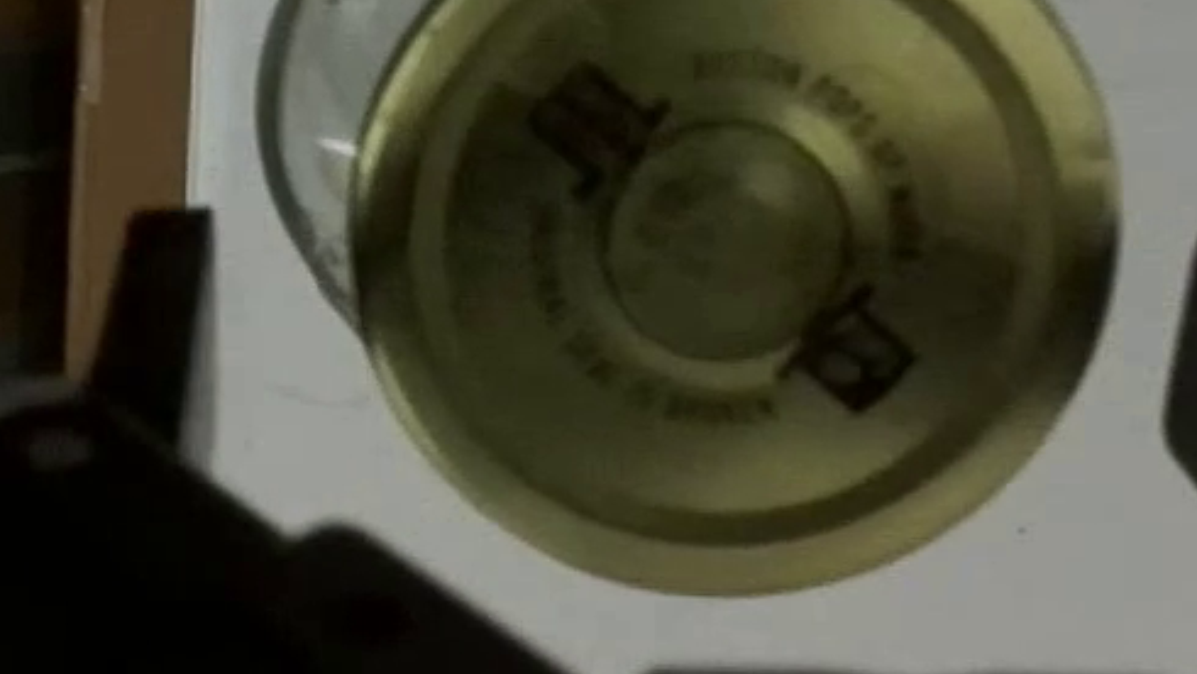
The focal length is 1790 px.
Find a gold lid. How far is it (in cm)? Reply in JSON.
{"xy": [734, 228], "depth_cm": 15.6}
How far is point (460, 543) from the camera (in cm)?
34.6
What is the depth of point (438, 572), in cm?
34.7
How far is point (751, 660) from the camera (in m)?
0.351
